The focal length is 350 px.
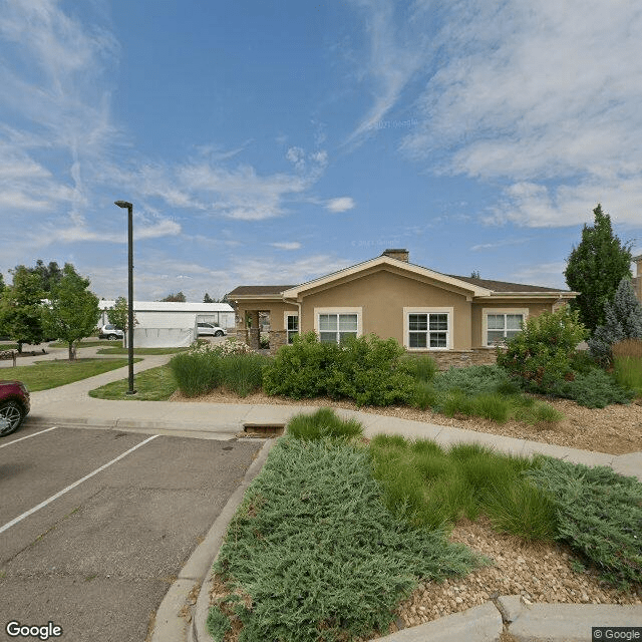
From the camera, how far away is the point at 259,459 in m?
6.14

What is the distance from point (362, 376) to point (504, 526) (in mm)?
5743

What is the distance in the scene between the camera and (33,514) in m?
4.40

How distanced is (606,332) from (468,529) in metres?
14.2

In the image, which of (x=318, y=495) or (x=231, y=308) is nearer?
(x=318, y=495)

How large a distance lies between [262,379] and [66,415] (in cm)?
493

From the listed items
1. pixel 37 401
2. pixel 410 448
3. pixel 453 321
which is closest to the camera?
pixel 410 448

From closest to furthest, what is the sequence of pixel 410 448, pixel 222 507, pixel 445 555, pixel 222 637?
pixel 222 637
pixel 445 555
pixel 222 507
pixel 410 448

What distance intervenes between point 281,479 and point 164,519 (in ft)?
4.99

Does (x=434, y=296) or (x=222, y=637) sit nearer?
(x=222, y=637)

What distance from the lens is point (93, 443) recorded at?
23.1 feet

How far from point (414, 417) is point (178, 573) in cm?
609

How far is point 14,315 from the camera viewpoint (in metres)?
23.1

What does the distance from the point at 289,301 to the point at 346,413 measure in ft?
26.8

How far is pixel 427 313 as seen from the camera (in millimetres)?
14492

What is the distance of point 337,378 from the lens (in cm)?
944

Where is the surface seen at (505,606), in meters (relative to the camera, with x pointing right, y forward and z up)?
(1.41, 2.67, -2.18)

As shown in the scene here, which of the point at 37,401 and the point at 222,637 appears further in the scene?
the point at 37,401

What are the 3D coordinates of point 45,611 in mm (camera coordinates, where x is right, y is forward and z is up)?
(-2267, 2871, -2390)

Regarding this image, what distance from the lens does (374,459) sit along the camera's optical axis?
15.6ft

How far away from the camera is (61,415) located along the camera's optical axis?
28.4 ft

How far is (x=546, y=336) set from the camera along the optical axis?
9188mm

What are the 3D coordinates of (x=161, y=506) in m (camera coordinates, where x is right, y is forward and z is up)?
(-2.08, 4.53, -2.40)
